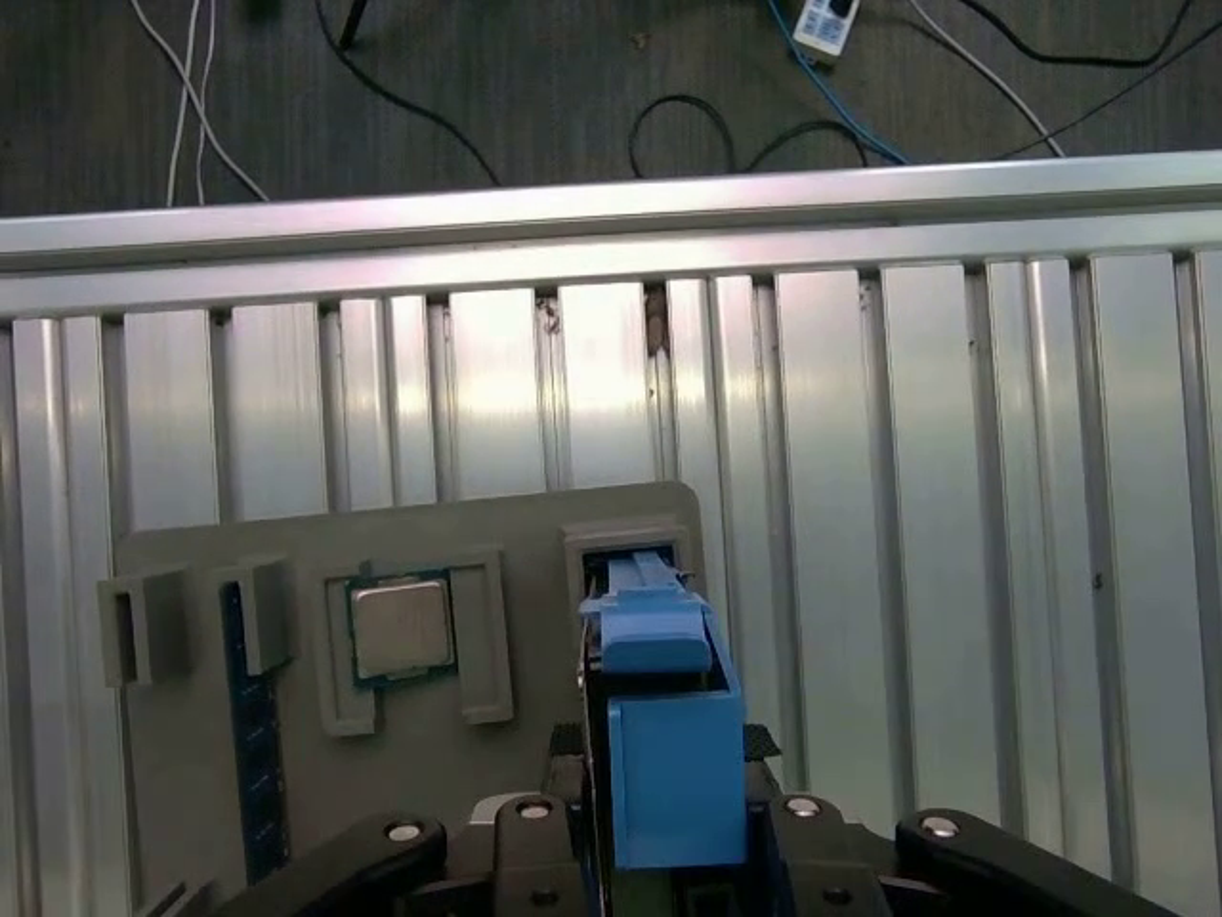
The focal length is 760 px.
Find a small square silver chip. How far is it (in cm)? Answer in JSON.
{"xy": [401, 616], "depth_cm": 25.7}
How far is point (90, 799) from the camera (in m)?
0.272
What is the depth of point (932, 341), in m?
0.282
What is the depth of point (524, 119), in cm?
112.6
